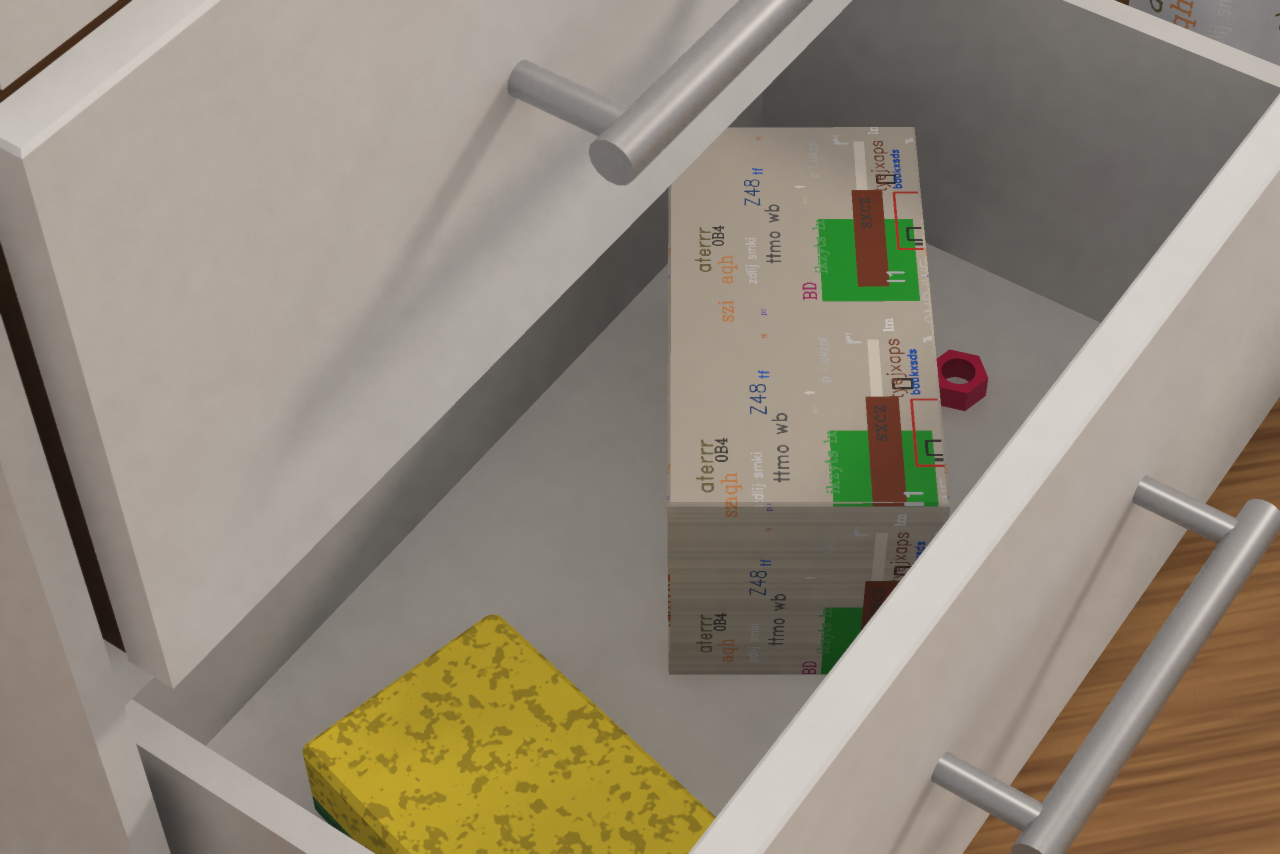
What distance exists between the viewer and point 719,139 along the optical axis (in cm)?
69.5

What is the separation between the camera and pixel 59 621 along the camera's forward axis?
0.452 meters

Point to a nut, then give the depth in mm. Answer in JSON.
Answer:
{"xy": [963, 370], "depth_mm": 732}

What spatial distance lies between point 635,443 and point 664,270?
0.073m

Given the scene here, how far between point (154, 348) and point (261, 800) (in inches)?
5.00

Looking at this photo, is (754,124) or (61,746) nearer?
(61,746)

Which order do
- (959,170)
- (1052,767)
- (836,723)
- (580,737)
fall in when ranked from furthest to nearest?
(959,170)
(1052,767)
(580,737)
(836,723)

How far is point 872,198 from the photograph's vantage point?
2.225ft

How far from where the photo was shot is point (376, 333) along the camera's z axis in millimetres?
481

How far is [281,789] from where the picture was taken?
642 mm

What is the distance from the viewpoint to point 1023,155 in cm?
72.2

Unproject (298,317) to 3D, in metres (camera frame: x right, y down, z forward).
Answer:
(-0.065, -0.021, 0.454)

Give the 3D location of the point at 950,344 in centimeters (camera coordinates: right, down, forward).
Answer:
(9.7, -2.6, 74.4)

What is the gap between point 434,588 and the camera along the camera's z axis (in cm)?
68.5

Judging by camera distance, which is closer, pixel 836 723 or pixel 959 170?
pixel 836 723

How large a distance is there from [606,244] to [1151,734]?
0.741 feet

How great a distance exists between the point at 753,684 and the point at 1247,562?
0.143 m

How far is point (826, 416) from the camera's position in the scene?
625 mm
